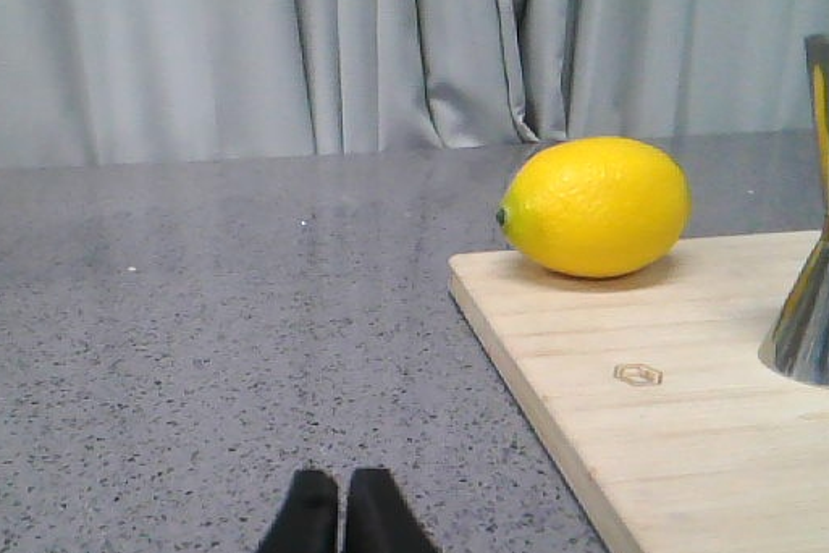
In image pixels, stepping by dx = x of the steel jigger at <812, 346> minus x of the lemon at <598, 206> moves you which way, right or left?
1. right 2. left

1.

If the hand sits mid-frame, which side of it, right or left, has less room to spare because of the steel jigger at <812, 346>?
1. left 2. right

2.

